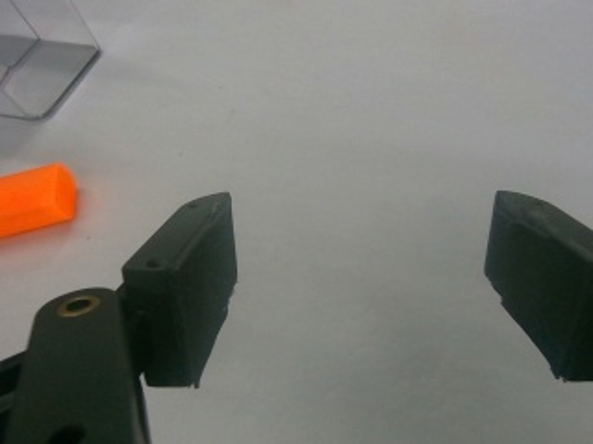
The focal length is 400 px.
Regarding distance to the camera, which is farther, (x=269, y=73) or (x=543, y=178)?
(x=269, y=73)

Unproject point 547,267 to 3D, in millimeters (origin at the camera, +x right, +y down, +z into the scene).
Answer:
(50, 9, 76)

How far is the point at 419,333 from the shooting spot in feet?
0.421

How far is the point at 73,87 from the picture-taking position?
21.9 cm

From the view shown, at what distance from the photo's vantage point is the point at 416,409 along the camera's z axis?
0.117 m

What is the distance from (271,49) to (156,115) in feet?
0.228

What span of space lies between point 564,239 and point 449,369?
0.214 ft

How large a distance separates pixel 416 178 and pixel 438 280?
45 millimetres

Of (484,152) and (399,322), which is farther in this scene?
(484,152)

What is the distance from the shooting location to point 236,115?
0.633 ft

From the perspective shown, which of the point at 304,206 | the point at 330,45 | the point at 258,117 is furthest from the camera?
the point at 330,45

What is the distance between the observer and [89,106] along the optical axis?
0.210 meters

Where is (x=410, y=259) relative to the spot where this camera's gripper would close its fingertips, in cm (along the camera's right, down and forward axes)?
(2.2, 0.7, 3.1)

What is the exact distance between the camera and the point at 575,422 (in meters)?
0.108

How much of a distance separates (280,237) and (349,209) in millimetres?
29

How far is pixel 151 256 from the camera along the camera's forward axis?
0.245 feet

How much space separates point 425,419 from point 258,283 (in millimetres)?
70

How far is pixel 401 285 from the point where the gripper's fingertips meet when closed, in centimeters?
3.6

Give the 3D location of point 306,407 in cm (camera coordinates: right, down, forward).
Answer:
(0.3, 5.7, 12.2)

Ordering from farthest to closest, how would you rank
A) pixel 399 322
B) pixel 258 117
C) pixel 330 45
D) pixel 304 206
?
pixel 330 45
pixel 258 117
pixel 304 206
pixel 399 322

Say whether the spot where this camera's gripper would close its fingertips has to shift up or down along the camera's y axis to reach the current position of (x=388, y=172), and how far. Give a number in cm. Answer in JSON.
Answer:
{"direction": "up", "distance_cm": 2.7}

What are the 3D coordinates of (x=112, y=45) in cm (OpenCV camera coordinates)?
(-10.3, -10.0, 23.6)

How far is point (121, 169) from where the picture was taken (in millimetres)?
185

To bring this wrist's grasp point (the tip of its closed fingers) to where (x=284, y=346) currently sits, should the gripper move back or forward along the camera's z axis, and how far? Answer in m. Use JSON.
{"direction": "forward", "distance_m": 0.022}

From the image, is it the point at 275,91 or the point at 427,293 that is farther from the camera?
the point at 275,91

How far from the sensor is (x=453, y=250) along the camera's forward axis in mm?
142

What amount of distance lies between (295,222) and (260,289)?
1.16 inches
